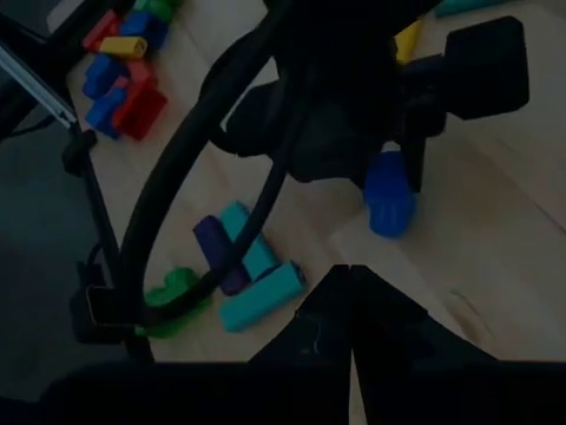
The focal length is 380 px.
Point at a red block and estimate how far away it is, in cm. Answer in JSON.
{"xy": [135, 117], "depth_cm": 44.3}
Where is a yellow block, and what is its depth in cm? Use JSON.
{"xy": [126, 47], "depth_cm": 47.4}
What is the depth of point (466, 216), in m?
0.28
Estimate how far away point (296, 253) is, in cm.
32.4
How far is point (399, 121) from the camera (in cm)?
21.4
